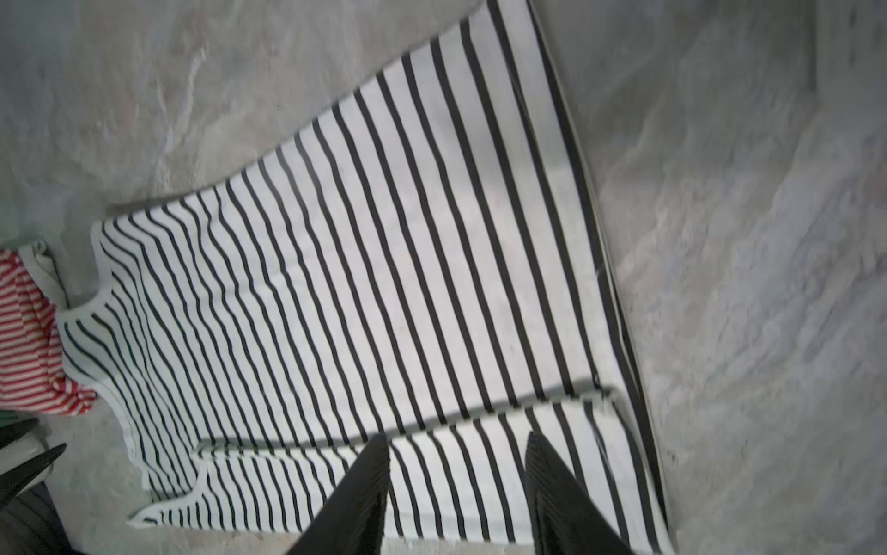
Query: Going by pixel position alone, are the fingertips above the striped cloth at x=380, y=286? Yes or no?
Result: No.
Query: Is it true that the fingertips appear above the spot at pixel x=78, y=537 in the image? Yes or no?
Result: Yes.
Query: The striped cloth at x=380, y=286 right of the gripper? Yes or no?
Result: No.
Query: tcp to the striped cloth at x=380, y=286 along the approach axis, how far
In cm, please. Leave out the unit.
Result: 13.0
